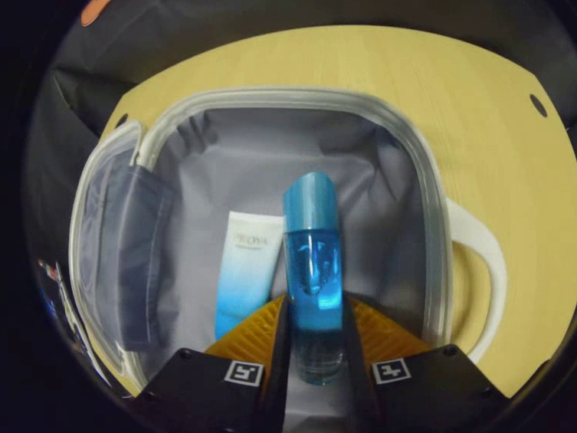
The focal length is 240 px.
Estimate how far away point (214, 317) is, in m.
0.170
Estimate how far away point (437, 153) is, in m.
0.208
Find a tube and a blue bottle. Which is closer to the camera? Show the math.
Tube: at (245, 264), depth ≈ 17.9 cm
Blue bottle: at (313, 272), depth ≈ 14.6 cm
Comparison: 14.6 < 17.9
Closer to the camera: blue bottle
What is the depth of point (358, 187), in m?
0.191
